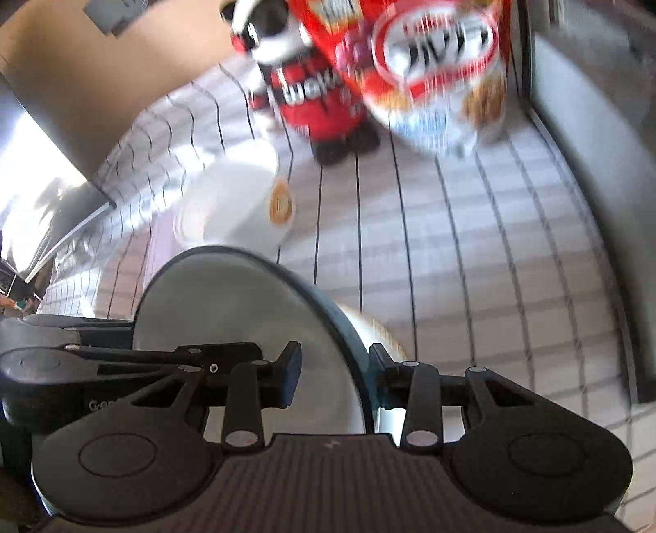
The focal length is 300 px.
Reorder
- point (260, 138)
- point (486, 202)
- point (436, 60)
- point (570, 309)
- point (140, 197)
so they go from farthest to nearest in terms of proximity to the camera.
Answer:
point (140, 197), point (260, 138), point (486, 202), point (436, 60), point (570, 309)

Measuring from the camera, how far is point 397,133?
0.302m

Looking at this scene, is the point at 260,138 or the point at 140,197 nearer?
the point at 260,138

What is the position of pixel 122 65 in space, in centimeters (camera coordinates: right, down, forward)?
(-32.2, -32.5, 30.9)

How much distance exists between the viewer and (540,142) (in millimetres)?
273

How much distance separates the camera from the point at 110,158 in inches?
16.79

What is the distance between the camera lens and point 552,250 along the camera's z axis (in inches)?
8.84

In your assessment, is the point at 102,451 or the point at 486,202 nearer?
the point at 102,451

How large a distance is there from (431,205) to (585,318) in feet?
0.615

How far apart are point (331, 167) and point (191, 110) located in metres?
0.254

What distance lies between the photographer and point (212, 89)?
37.1cm

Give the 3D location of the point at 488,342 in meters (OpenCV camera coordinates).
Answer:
(0.127, 0.054, 0.220)

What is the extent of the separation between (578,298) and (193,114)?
553mm

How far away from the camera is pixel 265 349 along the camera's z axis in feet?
0.512

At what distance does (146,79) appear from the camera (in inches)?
13.43

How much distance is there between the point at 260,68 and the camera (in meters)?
0.263

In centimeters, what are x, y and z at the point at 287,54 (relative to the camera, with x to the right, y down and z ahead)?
(-4.0, -21.0, 23.6)

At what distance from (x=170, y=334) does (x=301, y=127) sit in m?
0.264

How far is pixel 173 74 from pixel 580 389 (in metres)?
0.606

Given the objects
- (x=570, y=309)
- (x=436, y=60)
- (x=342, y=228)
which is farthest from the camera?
(x=342, y=228)

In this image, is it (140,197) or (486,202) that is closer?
(486,202)

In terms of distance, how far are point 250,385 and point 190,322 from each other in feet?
0.303

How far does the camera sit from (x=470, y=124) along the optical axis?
10.38 inches
